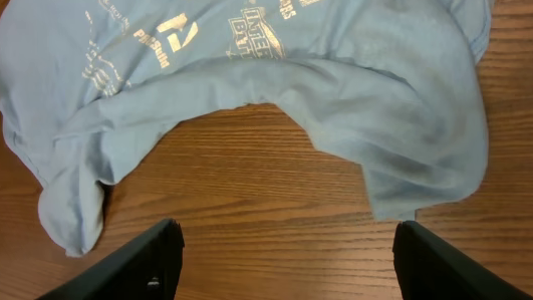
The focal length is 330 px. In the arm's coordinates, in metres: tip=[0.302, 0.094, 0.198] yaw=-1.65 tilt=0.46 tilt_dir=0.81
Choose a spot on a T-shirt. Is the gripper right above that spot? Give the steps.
T-shirt: pixel (160, 30)
Spot straight below the gripper: (367, 132)
Offset right in the picture: about -0.232 m
Offset up in the picture: about 0.090 m
Picture right, in the arm's axes = (cos(yaw), sin(yaw)) = (cos(-1.65), sin(-1.65)) = (-0.079, -0.997)
Picture up, in the arm's axes = (-sin(yaw), cos(yaw)) = (0.997, -0.079)
Move = offset right * picture right + offset up * picture up = -0.232 * (-0.079, -0.997) + 0.090 * (0.997, -0.079) = (0.108, 0.224) m
Target = tip + move = (0.302, 0.094) + (0.108, 0.224) = (0.410, 0.318) m
Length of the move = sqrt(0.108^2 + 0.224^2) = 0.249 m
Lined up (within 0.02 m)? 0.249 >= 0.02, so no
